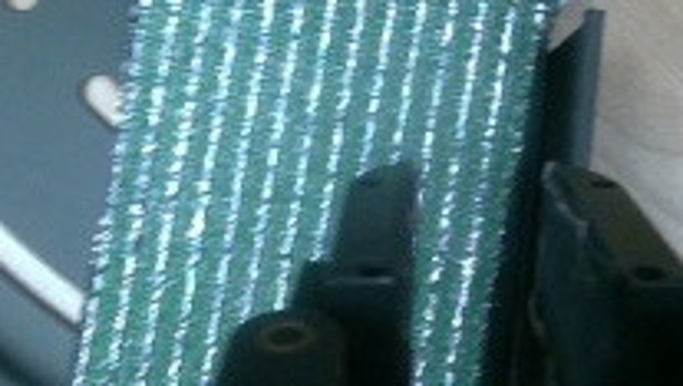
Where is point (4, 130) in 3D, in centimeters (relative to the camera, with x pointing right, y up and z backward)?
(-7.5, 1.4, -16.8)

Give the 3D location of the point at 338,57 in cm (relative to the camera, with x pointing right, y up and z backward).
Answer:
(0.0, 2.4, -13.1)

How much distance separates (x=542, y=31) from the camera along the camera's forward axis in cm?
12.7

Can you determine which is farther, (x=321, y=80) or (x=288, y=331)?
(x=321, y=80)

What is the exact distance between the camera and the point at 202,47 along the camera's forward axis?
0.132 meters

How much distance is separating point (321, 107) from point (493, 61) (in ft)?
0.106

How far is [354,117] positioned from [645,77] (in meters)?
0.076

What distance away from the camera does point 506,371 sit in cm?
13.1

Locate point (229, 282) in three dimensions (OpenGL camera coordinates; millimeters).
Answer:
(-20, -16, -131)

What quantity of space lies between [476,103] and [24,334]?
0.371ft

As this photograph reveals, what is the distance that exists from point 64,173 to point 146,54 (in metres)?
0.049

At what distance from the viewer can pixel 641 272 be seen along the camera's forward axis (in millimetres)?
74

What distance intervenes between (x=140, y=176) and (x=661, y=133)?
0.377 ft

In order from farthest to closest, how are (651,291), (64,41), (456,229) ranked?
1. (64,41)
2. (456,229)
3. (651,291)

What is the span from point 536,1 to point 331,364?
86 mm

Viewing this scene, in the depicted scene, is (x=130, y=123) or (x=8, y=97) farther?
(x=8, y=97)

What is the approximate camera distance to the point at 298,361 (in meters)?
0.069

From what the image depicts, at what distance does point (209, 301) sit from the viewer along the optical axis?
0.132m

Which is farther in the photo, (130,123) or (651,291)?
(130,123)

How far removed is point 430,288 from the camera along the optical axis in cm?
13.1

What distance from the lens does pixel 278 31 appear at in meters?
0.131

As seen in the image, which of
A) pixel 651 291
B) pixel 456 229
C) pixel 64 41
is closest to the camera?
pixel 651 291

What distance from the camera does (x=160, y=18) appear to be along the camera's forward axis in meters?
0.131
